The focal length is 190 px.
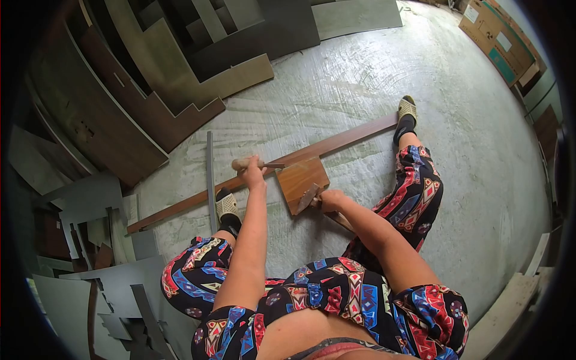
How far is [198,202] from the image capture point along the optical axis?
28.52 inches

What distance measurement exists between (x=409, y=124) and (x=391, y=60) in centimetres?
49.8

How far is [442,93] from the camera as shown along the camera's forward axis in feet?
2.264

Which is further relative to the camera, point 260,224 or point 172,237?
point 172,237

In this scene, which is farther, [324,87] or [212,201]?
[324,87]

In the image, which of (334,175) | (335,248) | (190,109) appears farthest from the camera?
(190,109)

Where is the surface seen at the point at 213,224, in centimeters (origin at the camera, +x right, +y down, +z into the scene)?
(-29.5, 20.6, 65.5)

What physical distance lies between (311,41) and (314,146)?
2.011ft

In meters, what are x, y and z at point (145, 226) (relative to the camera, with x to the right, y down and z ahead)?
(-0.771, 0.298, 0.733)

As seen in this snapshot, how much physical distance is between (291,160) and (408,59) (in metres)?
0.939

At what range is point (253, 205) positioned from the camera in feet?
1.464

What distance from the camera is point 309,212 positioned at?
638 mm

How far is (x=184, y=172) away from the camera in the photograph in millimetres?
768

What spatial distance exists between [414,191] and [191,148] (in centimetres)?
88.4

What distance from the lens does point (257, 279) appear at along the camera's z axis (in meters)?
0.312

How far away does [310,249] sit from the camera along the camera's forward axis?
623 mm

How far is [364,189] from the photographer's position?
642mm

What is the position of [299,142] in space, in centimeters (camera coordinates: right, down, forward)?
(4.1, -11.4, 71.7)

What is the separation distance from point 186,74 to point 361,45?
94.2cm

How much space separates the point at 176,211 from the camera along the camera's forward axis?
73.5 cm

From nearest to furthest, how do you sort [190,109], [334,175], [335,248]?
[335,248] < [334,175] < [190,109]

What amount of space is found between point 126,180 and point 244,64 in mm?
984

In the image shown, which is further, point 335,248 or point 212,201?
point 212,201
